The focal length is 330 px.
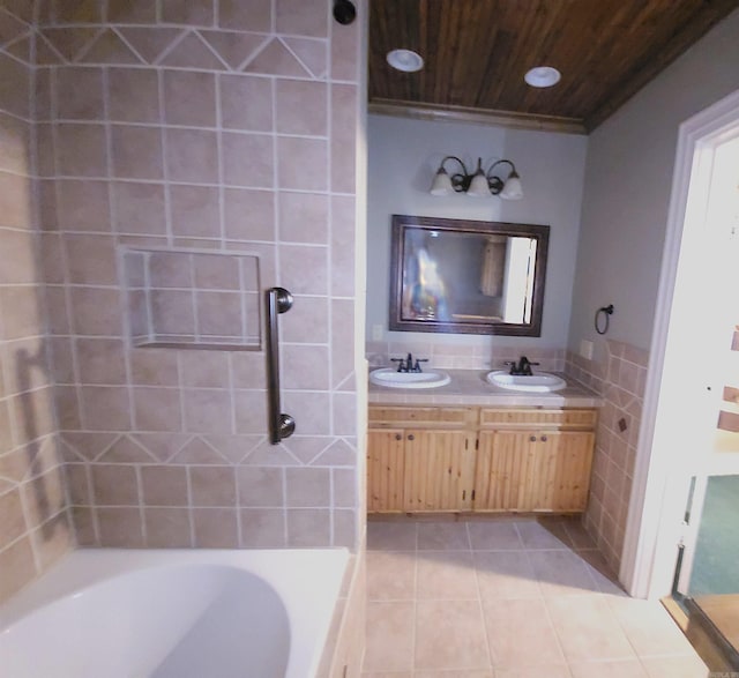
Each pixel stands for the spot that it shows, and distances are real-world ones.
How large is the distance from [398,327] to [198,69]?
1610 millimetres

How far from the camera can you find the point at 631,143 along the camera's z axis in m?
1.65

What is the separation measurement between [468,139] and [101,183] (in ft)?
6.39

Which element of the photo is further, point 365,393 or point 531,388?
point 531,388

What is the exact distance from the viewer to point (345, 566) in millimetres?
1048

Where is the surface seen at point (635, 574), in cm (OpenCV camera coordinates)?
(125, 111, 154)

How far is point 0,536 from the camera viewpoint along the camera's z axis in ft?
2.89

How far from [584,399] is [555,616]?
104 centimetres

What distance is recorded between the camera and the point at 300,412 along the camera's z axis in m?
1.03

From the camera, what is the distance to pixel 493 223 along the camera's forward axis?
2111 millimetres

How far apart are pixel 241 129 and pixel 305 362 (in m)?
0.68

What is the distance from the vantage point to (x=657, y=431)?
4.66 ft

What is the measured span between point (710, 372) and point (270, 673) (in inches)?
76.0

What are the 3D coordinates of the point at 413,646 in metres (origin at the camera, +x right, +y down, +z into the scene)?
(0.18, 1.25, 1.33)

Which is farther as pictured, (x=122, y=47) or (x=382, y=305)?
(x=382, y=305)

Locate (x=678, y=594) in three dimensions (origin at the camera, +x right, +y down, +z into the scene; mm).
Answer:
(1463, 1208, 1548)

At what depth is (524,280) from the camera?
217cm

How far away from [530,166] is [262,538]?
244 centimetres

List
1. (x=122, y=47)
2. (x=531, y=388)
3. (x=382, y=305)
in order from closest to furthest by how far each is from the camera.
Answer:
1. (x=122, y=47)
2. (x=531, y=388)
3. (x=382, y=305)

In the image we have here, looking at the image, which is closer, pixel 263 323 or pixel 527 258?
pixel 263 323

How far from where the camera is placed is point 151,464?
104cm

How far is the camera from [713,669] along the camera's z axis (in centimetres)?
62

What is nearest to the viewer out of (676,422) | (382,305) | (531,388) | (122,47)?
(122,47)
